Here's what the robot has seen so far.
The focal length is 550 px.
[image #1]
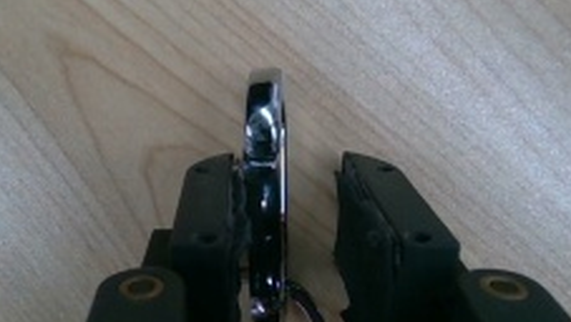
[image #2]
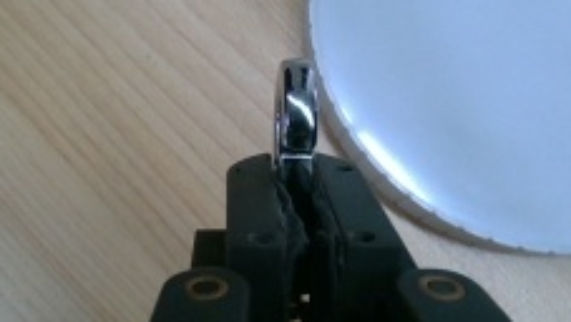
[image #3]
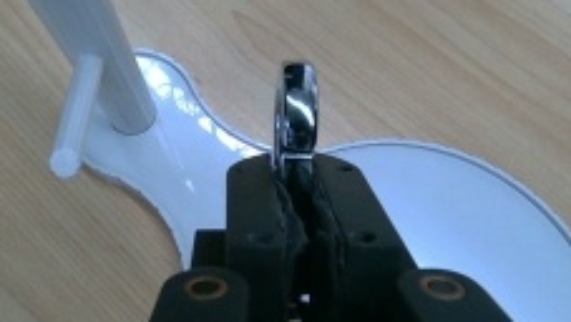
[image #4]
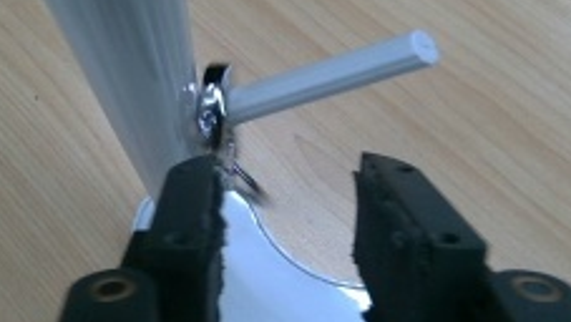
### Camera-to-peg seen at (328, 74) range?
~108 millimeters.

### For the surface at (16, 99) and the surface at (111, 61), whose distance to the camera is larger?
The surface at (16, 99).

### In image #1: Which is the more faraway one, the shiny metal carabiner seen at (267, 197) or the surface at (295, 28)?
The surface at (295, 28).

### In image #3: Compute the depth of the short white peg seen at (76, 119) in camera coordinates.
~133 millimeters.

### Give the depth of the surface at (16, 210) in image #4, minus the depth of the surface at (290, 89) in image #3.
150 millimeters.

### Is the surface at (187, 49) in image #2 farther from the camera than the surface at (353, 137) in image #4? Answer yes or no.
No.

